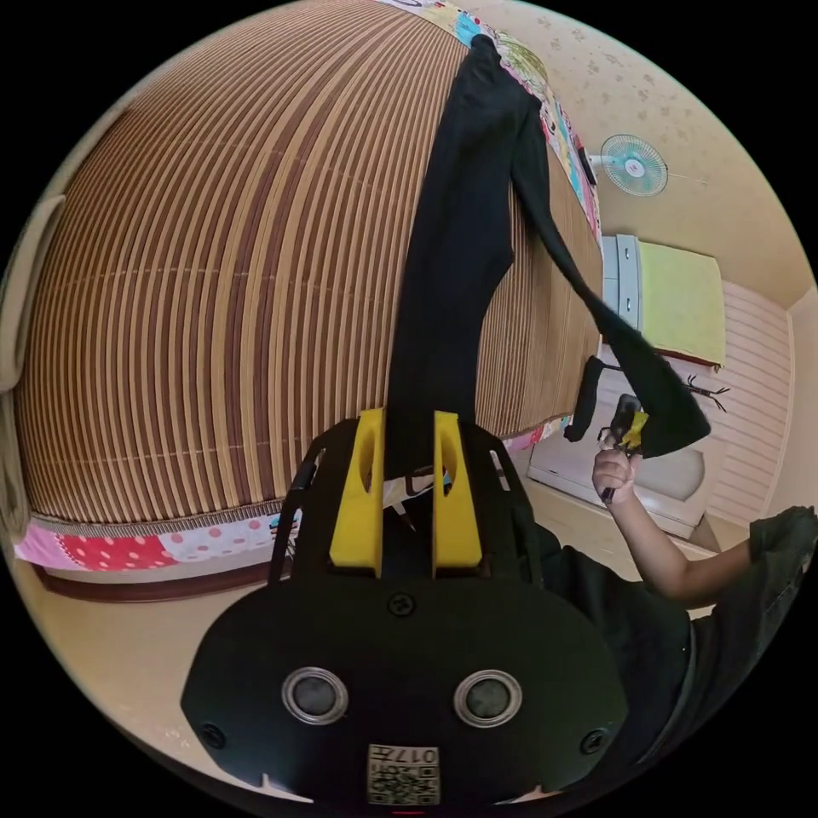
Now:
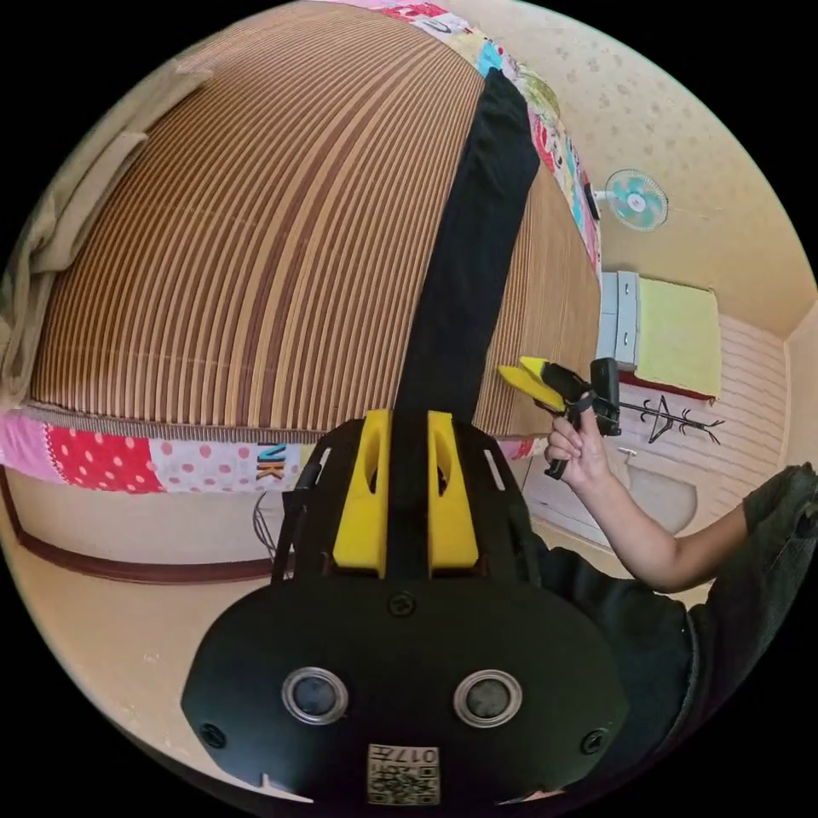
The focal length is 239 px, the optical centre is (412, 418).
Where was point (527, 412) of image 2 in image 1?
[538, 407]
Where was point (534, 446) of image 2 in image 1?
[544, 432]
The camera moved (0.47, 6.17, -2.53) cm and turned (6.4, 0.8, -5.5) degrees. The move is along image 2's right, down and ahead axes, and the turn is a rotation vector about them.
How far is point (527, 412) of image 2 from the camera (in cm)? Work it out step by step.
Same point in image 1: (538, 407)
Lens distortion: too large to triangulate
Depth ≈ 46.1 cm
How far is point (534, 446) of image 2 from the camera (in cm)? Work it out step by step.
Same point in image 1: (544, 432)
Lens distortion: too large to triangulate
Depth ≈ 54.0 cm
